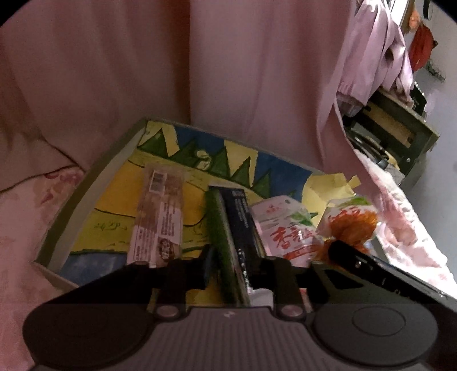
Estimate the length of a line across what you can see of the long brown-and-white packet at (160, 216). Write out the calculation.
True size ≈ 3.9 cm
Edge pixels: (136, 212), (183, 220)
Size in the image = √((183 − 136)² + (220 − 212)²) = 48 px
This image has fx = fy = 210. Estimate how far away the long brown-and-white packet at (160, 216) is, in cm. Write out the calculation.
Depth = focal length × true size ÷ size in the image = 210 × 3.9 ÷ 48 = 17.1 cm
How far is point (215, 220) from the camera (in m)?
0.21
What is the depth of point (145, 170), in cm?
20.2
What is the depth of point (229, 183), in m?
0.28
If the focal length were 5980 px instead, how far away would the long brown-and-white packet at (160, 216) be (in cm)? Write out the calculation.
Depth = focal length × true size ÷ size in the image = 5980 × 3.9 ÷ 48 = 485.9 cm
